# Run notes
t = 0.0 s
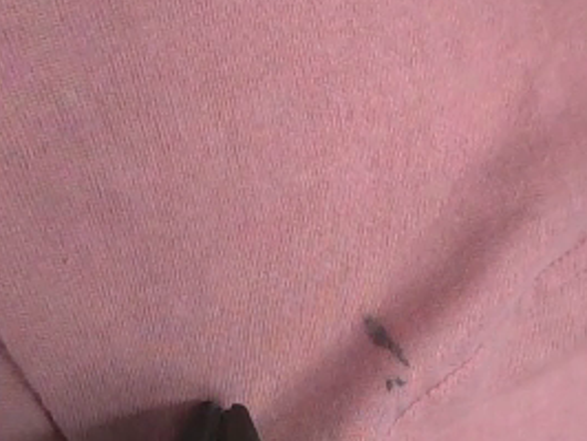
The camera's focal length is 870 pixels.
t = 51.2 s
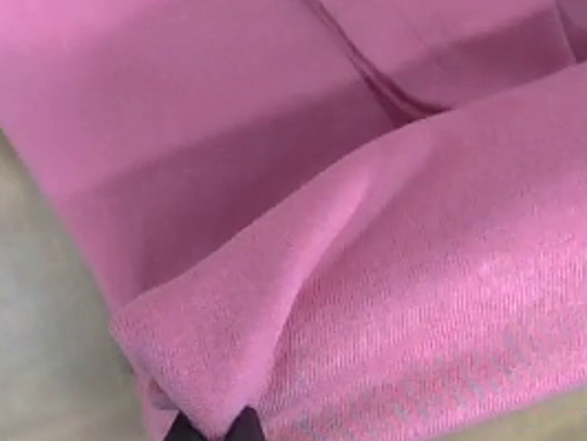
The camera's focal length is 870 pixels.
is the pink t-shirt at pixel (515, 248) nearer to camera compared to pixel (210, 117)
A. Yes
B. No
A.
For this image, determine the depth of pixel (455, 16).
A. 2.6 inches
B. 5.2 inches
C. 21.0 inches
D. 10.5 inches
D.
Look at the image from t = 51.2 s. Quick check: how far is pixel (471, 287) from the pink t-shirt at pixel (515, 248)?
0.5 inches.
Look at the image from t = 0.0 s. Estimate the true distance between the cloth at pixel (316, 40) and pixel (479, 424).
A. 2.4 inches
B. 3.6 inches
B.
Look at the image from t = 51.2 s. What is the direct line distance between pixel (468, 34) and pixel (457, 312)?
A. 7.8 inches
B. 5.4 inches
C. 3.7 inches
B.
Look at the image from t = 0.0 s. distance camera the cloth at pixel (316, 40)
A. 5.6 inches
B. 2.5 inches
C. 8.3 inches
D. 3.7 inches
A.
